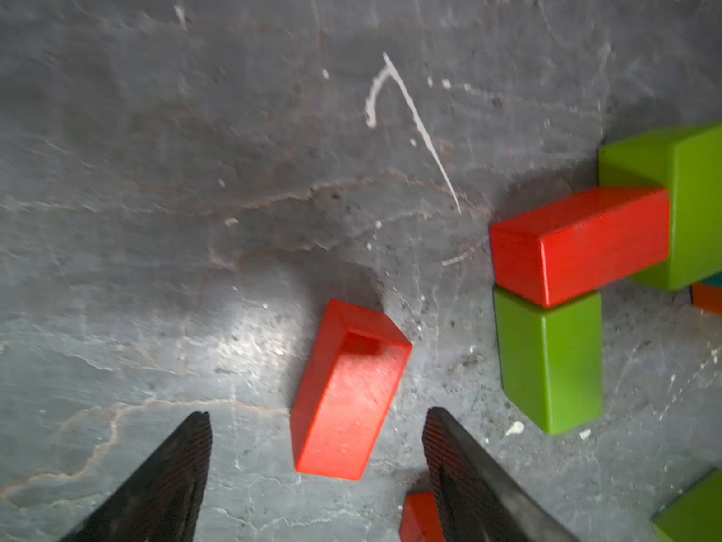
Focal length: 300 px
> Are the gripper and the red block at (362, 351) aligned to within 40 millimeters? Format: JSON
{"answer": true}
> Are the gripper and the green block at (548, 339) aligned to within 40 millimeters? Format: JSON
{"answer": false}
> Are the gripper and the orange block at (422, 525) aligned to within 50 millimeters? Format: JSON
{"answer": false}
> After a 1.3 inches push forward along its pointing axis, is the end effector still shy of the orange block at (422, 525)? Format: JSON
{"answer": false}
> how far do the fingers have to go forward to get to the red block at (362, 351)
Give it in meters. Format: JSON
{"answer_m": 0.023}
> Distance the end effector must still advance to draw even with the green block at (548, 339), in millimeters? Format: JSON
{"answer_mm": 36}
